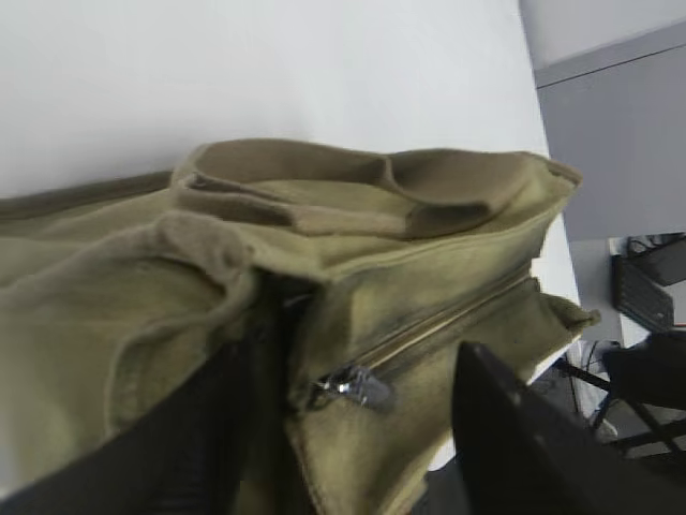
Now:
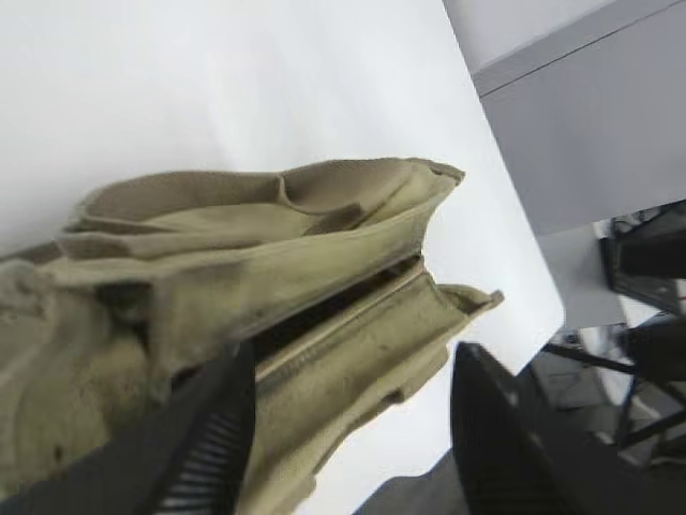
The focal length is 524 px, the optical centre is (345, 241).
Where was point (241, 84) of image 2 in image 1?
[328, 51]
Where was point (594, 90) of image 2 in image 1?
[651, 103]
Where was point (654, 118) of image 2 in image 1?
out of view
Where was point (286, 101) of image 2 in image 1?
[367, 75]
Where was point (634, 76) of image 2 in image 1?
out of view
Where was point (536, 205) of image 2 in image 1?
[568, 212]
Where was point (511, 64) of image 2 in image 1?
[570, 64]
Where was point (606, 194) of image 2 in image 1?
[643, 210]
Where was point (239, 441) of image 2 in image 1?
on the gripper
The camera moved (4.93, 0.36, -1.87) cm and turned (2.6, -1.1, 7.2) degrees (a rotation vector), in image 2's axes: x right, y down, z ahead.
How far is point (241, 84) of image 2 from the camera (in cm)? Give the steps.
Match in image 1: (328, 51)
Lens distortion: small
With the camera's turn undone = (328, 51) rotated by (-2.6, 1.1, -7.2) degrees = (316, 80)
Disparity in x = 316 − 241 = 75 px
Pixels from centre = 316 − 345 = -29 px
Depth = (focal length × move right − pixels from centre × move ahead) ÷ disparity = (524 × 4.93 − (-29) × (-1.87)) ÷ 75 = (2583.32 − 54.23) ÷ 75 = 2529.09 ÷ 75 = 33.7 cm
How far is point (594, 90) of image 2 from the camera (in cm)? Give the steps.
Match in image 1: (651, 103)
Lens distortion: small
With the camera's turn undone = (651, 103) rotated by (-2.6, 1.1, -7.2) degrees = (642, 89)
Disparity in x = 642 − 594 = 48 px
Pixels from centre = 642 − 345 = 297 px
Depth = (focal length × move right − pixels from centre × move ahead) ÷ disparity = (524 × 4.93 − 297 × (-1.87)) ÷ 48 = (2583.32 − (-555.39)) ÷ 48 = 3138.71 ÷ 48 = 65.4 cm
